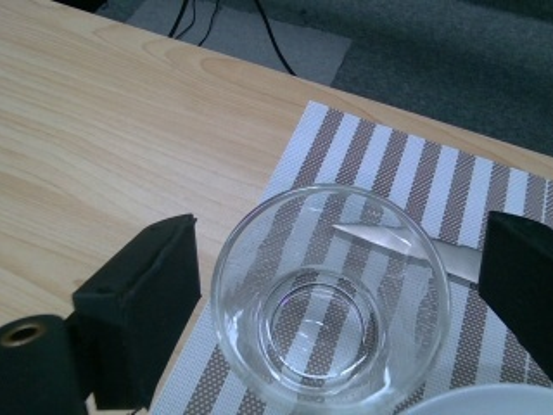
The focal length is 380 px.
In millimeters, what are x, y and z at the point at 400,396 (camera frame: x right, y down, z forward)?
(34, 53, 102)

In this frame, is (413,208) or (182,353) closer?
(182,353)

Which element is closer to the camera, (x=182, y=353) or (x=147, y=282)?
(x=147, y=282)

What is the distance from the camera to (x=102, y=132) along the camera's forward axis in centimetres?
25.3

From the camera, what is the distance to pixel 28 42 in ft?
0.962

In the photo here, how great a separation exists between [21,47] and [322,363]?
0.305 meters

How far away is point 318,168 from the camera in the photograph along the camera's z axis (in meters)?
0.234

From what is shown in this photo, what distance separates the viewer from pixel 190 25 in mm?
1286

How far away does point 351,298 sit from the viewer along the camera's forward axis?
19.1 cm

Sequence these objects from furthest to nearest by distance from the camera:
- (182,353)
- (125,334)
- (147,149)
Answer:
1. (147,149)
2. (182,353)
3. (125,334)

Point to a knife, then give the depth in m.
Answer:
(451, 255), 0.198 m

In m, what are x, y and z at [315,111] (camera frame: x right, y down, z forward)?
(0.027, -0.065, 0.254)

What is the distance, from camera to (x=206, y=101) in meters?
0.262

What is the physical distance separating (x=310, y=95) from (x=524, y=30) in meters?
1.400

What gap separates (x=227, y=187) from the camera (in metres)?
0.230

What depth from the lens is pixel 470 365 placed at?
0.582 feet

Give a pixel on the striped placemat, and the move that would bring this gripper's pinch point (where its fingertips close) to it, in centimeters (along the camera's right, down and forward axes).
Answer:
(479, 185), offset (10.8, -2.0, 11.2)

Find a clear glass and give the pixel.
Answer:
[330,298]

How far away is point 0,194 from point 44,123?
54 mm

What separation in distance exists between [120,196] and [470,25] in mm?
1430
